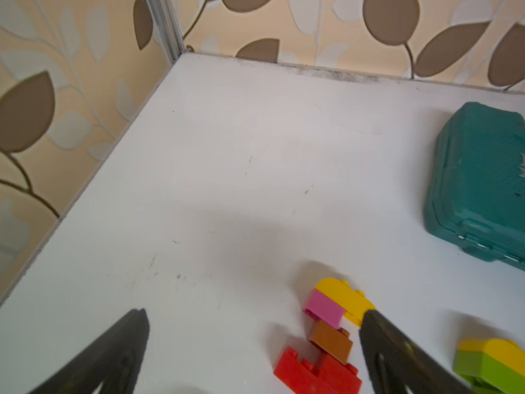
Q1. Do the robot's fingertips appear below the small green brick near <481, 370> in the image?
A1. No.

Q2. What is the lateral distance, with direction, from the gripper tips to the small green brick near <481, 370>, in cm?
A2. Right: 19.1 cm.

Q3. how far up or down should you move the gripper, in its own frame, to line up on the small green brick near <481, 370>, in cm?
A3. Down: 11.6 cm.

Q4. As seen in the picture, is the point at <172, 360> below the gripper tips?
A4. Yes.

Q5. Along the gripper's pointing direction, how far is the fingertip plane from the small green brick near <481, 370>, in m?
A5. Around 0.040 m.

